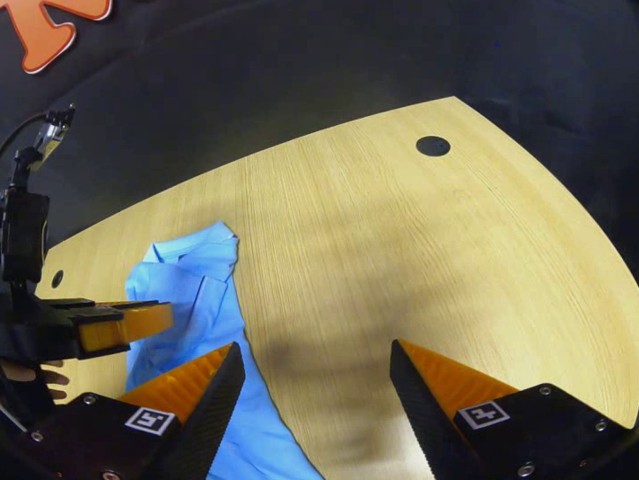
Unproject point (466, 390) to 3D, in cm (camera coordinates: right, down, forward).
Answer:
(5.8, 6.8, 8.8)

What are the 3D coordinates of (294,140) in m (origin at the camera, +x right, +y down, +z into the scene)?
(-0.045, -0.208, 0.502)

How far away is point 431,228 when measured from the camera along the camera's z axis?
32.4 cm

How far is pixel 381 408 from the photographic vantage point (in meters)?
0.216

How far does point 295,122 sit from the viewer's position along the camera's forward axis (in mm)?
465

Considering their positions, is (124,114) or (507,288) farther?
(124,114)

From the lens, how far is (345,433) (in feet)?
0.682

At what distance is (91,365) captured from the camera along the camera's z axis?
30.5 cm

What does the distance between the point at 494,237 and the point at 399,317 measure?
15.4 cm

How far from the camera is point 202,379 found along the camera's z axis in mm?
105

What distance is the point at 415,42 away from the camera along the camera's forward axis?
0.341m

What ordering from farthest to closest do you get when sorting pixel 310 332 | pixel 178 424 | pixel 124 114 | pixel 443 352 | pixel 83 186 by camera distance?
pixel 83 186 → pixel 124 114 → pixel 310 332 → pixel 443 352 → pixel 178 424

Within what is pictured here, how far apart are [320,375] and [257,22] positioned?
0.478 meters

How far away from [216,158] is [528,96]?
2.078 feet

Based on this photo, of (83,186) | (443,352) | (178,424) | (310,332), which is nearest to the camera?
(178,424)

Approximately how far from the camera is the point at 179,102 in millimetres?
350

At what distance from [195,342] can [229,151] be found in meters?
0.373

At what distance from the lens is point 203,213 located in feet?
1.474

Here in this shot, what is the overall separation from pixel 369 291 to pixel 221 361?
0.200 metres

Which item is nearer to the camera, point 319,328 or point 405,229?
point 319,328

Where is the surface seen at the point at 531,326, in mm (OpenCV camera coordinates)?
(215, 102, 220)

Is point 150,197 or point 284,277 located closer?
point 284,277

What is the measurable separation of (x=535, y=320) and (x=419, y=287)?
0.452 ft
